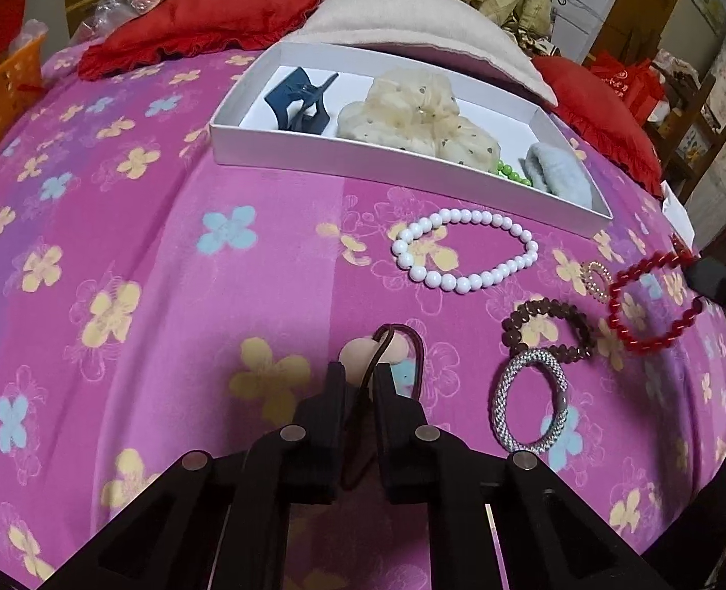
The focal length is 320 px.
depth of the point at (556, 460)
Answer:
About 0.140m.
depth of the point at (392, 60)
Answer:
About 0.294m.
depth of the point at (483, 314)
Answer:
About 0.178m.
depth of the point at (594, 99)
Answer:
About 0.392m.
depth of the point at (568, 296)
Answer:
About 0.203m.
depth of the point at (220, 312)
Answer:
About 0.146m.
